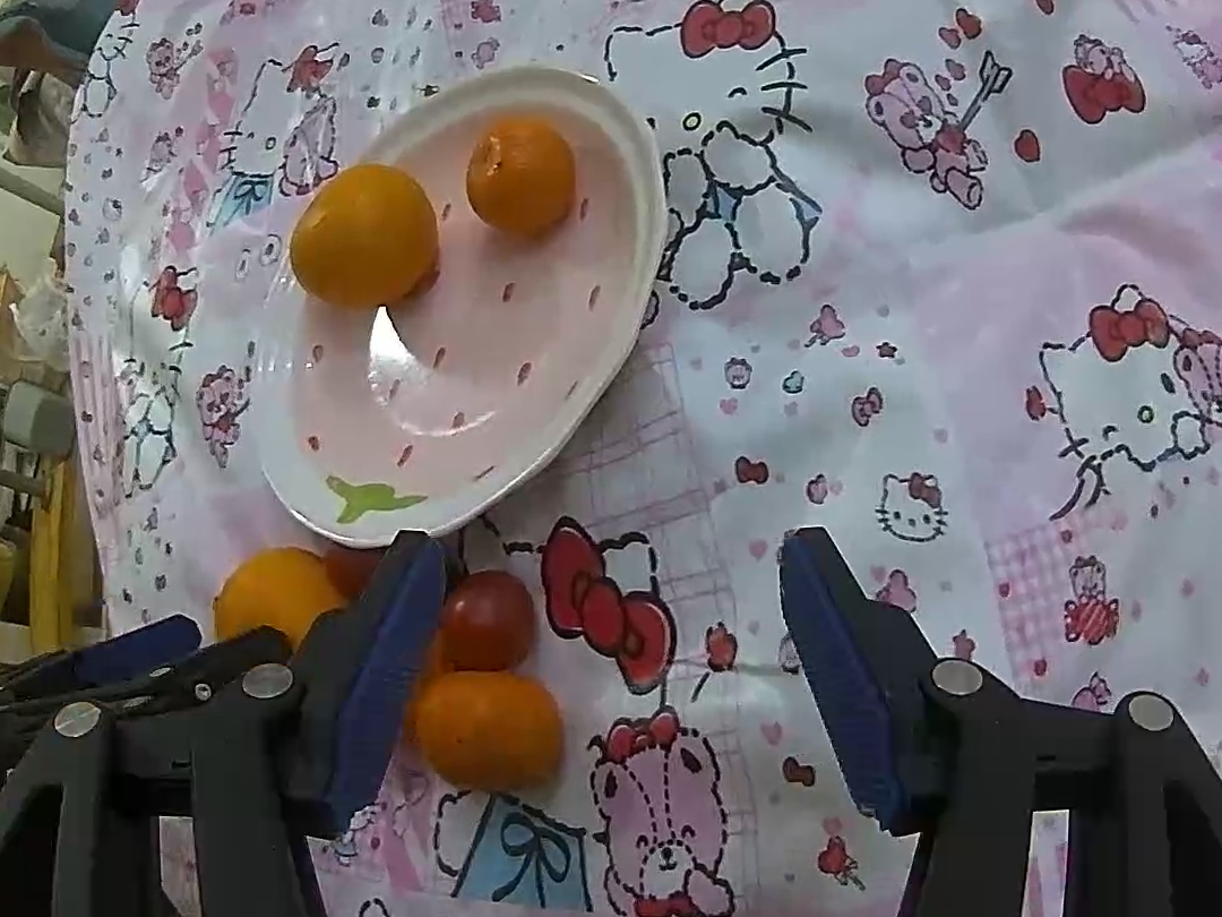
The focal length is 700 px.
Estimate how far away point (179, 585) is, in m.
0.279
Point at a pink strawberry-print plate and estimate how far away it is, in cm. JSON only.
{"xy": [415, 413], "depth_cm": 26.0}
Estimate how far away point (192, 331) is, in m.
0.329
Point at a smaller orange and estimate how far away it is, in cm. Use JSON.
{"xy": [523, 168], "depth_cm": 23.7}
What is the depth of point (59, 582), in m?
1.068
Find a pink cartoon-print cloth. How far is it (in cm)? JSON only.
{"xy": [1069, 30], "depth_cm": 17.2}
